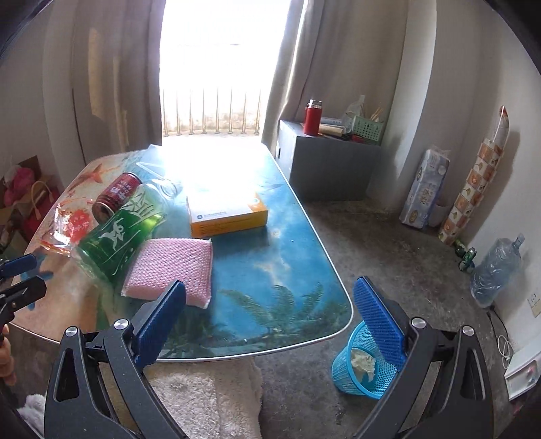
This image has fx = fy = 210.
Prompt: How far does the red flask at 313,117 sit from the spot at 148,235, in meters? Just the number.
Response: 0.943

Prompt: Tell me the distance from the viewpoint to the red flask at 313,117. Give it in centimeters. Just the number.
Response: 92.8

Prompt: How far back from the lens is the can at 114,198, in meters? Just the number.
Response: 0.255

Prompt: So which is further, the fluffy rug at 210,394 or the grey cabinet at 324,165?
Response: grey cabinet

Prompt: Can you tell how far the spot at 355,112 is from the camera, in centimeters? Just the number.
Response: 105.7

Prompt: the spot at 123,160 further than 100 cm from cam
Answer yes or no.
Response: no

